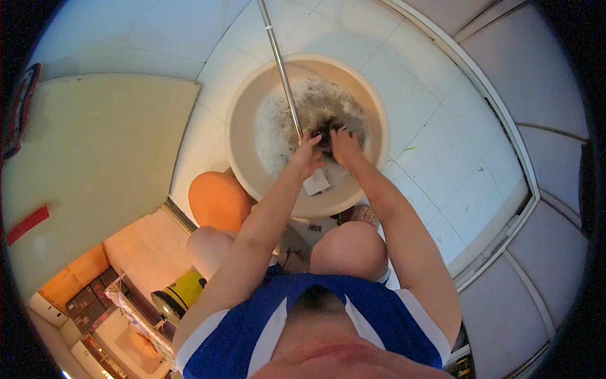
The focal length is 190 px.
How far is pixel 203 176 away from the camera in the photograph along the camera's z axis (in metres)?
0.686

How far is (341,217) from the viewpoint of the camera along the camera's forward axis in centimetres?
73.8

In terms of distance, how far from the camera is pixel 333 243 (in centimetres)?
34.2

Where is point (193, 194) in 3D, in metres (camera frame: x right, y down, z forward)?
(-0.426, 0.024, 0.704)

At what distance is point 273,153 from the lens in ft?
2.286

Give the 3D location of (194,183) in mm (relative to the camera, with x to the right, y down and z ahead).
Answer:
(-420, -19, 701)

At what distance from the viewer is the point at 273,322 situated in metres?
0.195

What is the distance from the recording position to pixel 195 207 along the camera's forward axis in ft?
2.321

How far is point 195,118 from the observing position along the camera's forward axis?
80.1 centimetres

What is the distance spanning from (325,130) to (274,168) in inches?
9.19

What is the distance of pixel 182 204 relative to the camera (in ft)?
3.411

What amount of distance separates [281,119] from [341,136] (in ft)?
0.709

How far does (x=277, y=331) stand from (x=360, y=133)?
1.903 feet

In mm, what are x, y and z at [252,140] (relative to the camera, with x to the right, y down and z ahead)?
(-178, -185, 719)

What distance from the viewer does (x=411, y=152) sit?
24.19 inches
